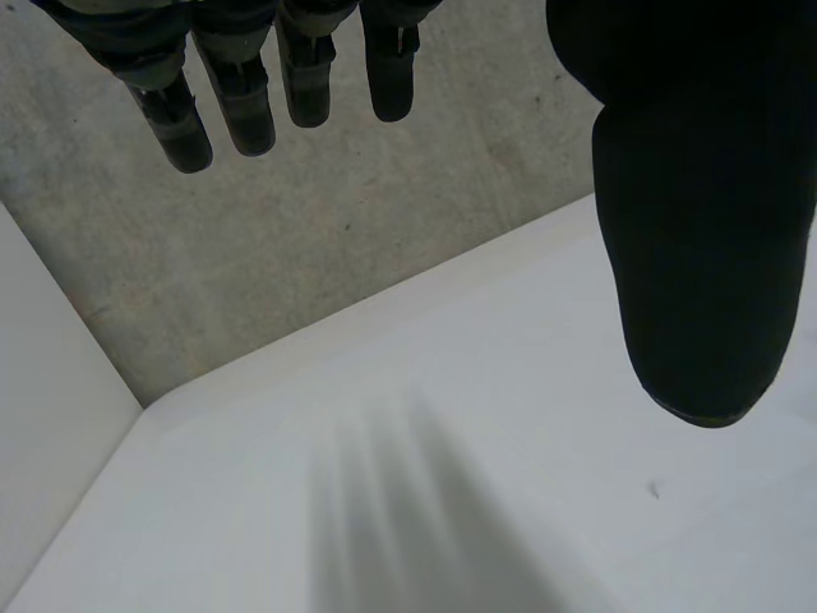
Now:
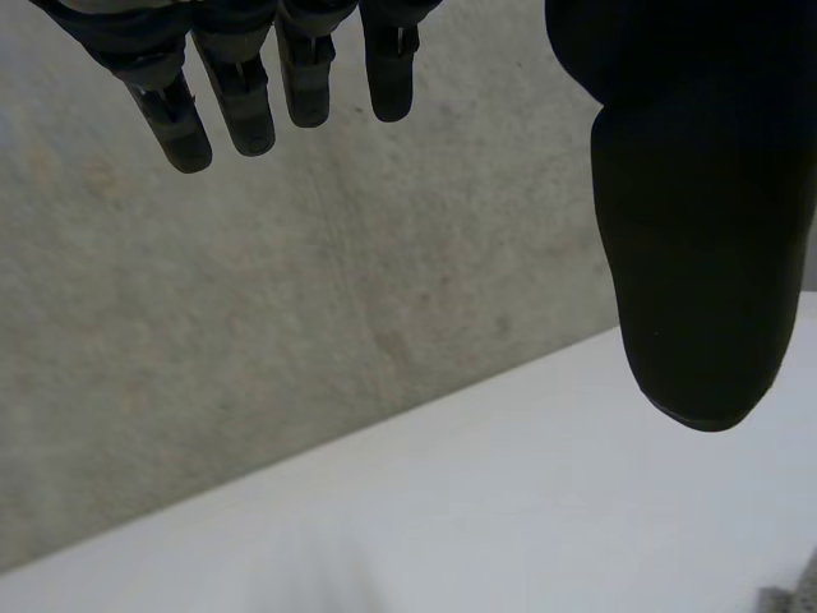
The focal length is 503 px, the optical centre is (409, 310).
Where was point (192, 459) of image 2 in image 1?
[325, 279]
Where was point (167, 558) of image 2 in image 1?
[322, 352]
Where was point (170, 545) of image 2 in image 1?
[321, 344]
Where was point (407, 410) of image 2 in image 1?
[526, 223]
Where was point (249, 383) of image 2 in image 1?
[369, 203]
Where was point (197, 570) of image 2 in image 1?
[351, 353]
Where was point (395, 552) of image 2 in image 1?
[541, 312]
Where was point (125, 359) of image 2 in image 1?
[253, 185]
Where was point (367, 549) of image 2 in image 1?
[512, 315]
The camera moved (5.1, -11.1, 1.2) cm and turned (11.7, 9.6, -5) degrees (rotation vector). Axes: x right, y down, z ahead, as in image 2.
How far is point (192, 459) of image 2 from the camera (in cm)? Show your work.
Match in image 1: (325, 279)
Lens distortion: small
Corrected for the turn = (325, 279) rotated by (-11.7, -9.6, 5) degrees = (233, 372)
Shift in y = 372 − 459 = -87 px
Pixels from centre = 372 − 310 = 62 px
Depth = (focal length × move down − pixels from centre × move ahead) ÷ shift = (503 × (-11.1) − 62 × 1.2) ÷ (-87) = (-5583.3 − 74.4) ÷ (-87) = -5657.7 ÷ (-87) = 65.0 cm
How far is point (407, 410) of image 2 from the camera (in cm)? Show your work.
Match in image 1: (526, 223)
Lens distortion: small
Corrected for the turn = (526, 223) rotated by (-11.7, -9.6, 5) degrees = (441, 334)
Shift in y = 334 − 410 = -76 px
Pixels from centre = 334 − 310 = 24 px
Depth = (focal length × move down − pixels from centre × move ahead) ÷ shift = (503 × (-11.1) − 24 × 1.2) ÷ (-76) = (-5583.3 − 28.8) ÷ (-76) = -5612.1 ÷ (-76) = 73.8 cm
